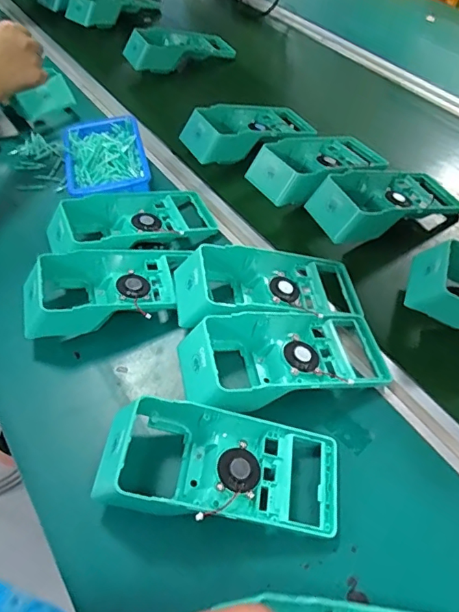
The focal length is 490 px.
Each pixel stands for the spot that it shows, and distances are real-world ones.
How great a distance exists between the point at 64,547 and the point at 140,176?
41.3 centimetres

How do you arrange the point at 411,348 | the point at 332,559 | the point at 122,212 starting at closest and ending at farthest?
the point at 332,559, the point at 411,348, the point at 122,212

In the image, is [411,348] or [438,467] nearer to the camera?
[438,467]

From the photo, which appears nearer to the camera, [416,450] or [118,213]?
[416,450]

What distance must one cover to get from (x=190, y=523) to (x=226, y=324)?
0.171m

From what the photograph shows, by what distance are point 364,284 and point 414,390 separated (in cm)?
13.4

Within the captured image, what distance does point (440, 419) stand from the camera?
44.0 centimetres

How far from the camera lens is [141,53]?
32.76 inches

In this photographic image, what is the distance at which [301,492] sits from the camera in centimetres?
39.8

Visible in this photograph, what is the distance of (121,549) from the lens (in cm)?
37.6

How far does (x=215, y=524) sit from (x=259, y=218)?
37.5 cm

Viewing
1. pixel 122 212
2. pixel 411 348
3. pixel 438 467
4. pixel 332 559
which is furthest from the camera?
pixel 122 212

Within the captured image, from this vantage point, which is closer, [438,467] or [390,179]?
[438,467]

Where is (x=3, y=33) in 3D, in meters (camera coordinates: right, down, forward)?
(-0.273, -0.328, 0.587)

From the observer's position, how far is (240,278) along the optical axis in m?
0.528

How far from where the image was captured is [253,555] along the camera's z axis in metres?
0.366

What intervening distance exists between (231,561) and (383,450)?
15.6 centimetres

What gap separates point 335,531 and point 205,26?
1203 millimetres

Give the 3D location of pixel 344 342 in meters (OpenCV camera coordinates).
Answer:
(0.113, 0.036, 0.480)

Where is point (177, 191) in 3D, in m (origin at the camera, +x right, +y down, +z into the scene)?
(-0.066, -0.147, 0.622)

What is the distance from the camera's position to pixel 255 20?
3.465ft

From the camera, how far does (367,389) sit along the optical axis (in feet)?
1.473

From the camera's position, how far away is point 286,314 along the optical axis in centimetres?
47.2
